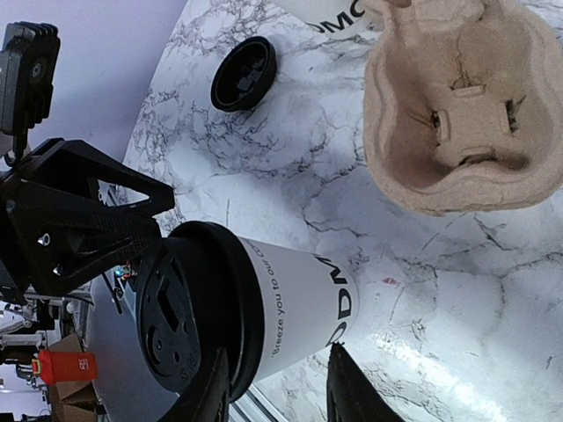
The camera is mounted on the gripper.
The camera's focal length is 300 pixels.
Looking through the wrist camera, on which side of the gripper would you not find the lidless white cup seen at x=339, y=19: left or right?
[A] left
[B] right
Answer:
A
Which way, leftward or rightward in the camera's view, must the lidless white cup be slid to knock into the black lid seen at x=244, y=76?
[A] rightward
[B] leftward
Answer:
B
